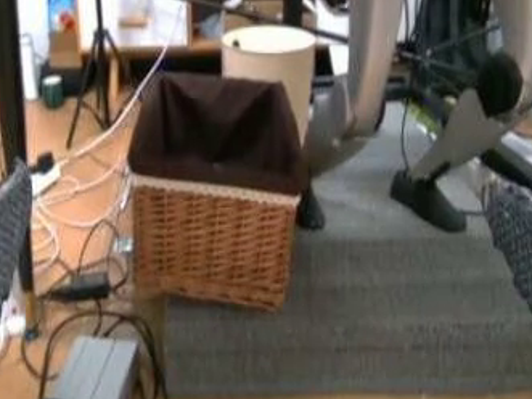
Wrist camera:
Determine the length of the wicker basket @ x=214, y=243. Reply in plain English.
I'd put the wicker basket @ x=214, y=243 at 284 millimeters.

